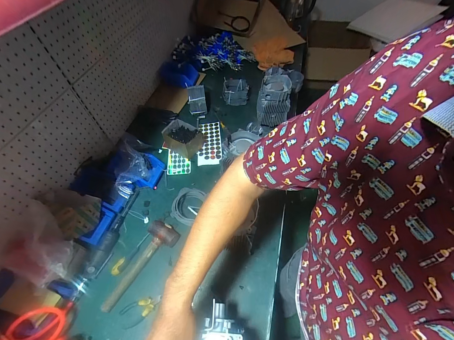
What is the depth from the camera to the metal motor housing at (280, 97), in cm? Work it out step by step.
Opposite edges: (287, 69), (264, 126)
Real size parallel to the image plane: about 27.2 cm
Size in the image = sqrt((287 - 264)^2 + (126 - 69)^2) = 61 px
Focal length: about 210 px
Depth = focal length * real size / size in the image = 210 * 27.2 / 61 = 93.6 cm
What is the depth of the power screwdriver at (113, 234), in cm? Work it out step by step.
Opposite edges: (137, 195), (83, 271)
Real size parallel to the image plane: about 31.7 cm
Size in the image = sqrt((137 - 83)^2 + (271 - 195)^2) = 93 px
Depth = focal length * real size / size in the image = 210 * 31.7 / 93 = 71.6 cm
